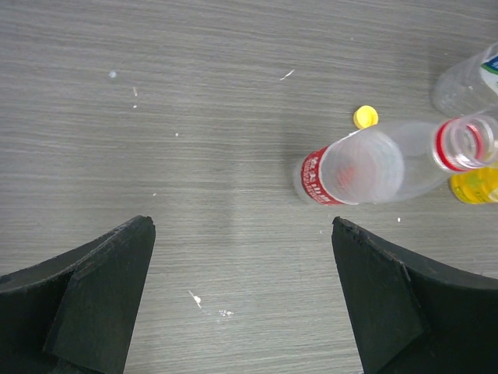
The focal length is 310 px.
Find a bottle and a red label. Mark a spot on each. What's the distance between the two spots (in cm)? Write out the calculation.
Bottle: pixel (465, 89), depth ≈ 38.4 cm
Red label: pixel (310, 171), depth ≈ 30.9 cm
Gap in the image plane ≈ 23.9 cm
Depth gap = 38.4 − 30.9 = 7.5 cm
Straight-line distance = √(gap in the image plane² + depth gap²) = √(23.9² + 7.5²) = 25.0 cm
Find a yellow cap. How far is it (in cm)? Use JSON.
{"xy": [366, 117], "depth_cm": 40.0}
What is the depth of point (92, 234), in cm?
32.3
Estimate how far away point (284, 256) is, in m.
0.366
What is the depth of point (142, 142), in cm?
34.3
